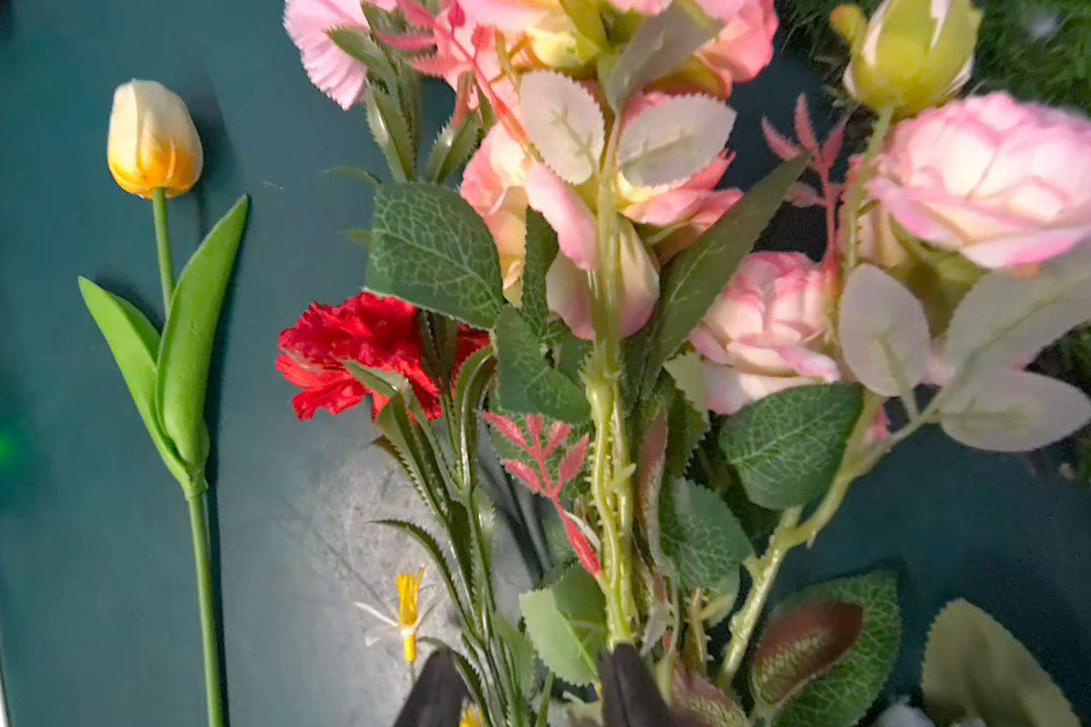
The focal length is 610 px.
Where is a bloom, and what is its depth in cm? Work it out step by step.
Location: (150, 135)
Endpoints: (154, 82), (154, 189)
Apparent size = 189 - 82 = 107 px
Actual size ≈ 4.2 cm
Depth = focal length * actual size / apparent size = 610 * 4.2 / 107 = 23.9 cm
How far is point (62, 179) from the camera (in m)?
0.29
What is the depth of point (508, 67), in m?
0.14
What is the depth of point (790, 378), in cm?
14.6
